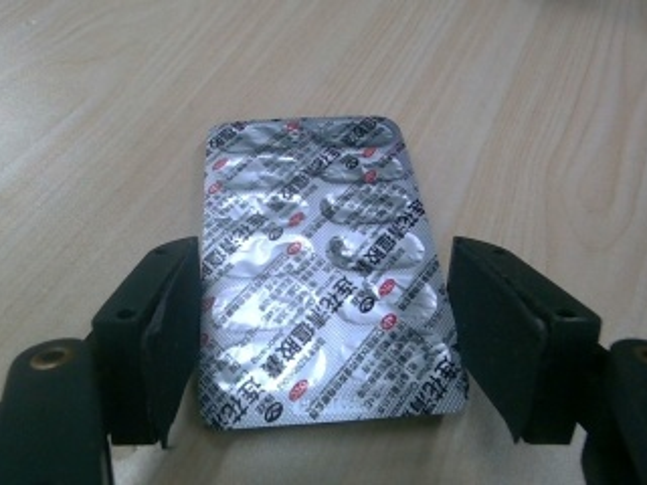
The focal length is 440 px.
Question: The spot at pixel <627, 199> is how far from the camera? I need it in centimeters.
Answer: about 14.3 cm

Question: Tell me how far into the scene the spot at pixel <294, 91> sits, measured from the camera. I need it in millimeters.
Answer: about 154 mm

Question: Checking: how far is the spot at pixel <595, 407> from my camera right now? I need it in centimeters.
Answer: about 6.7 cm

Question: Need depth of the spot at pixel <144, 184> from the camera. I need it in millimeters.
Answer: about 127 mm

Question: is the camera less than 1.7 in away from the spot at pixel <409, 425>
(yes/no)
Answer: no

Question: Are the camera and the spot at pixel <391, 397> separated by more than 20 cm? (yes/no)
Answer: no

